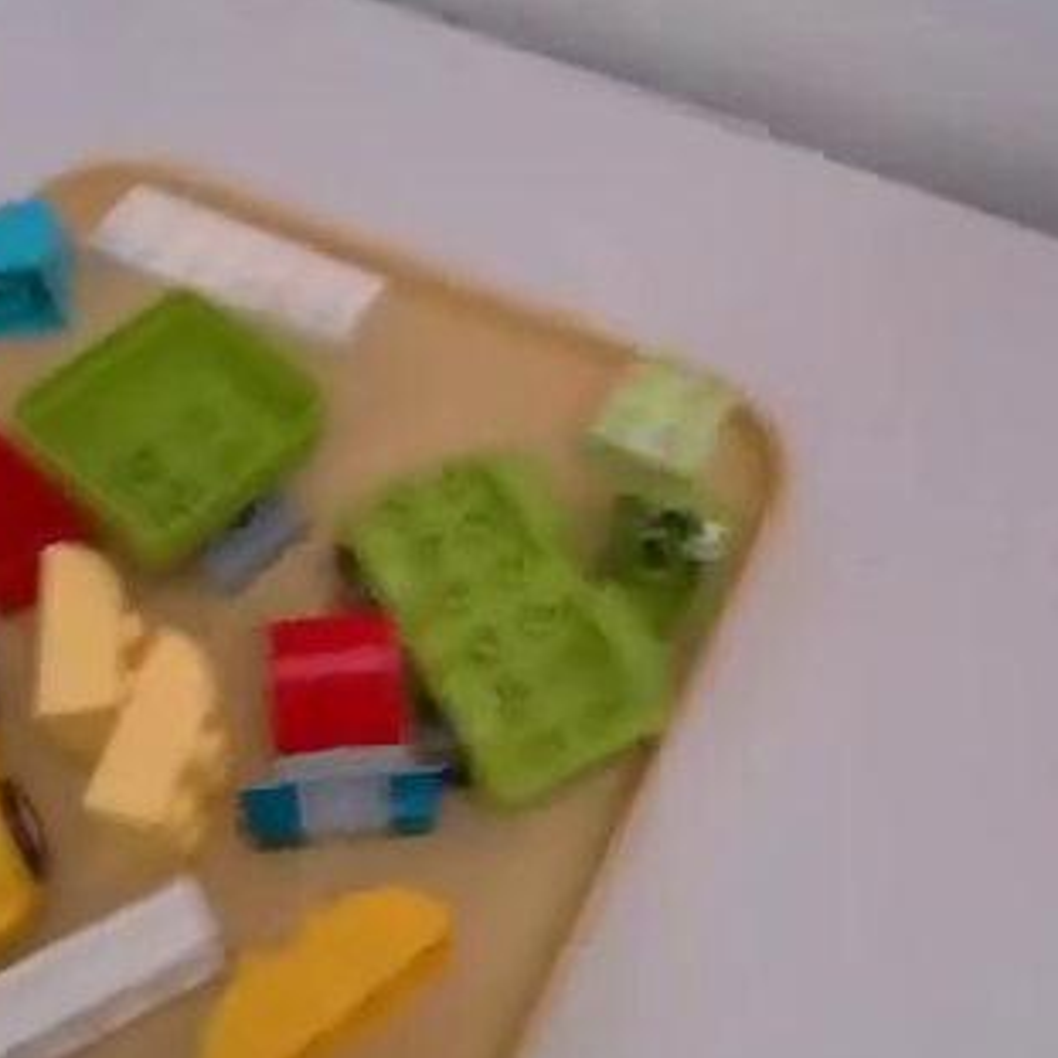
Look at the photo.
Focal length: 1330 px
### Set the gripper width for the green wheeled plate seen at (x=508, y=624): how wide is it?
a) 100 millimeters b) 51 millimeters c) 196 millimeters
b

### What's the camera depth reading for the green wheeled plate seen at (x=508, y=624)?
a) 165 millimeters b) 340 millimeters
b

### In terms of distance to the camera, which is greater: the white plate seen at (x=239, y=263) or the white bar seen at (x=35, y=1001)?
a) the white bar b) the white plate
b

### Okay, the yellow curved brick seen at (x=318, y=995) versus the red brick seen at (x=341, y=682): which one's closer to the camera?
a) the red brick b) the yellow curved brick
b

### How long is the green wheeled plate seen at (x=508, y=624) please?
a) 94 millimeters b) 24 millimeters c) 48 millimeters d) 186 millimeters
a

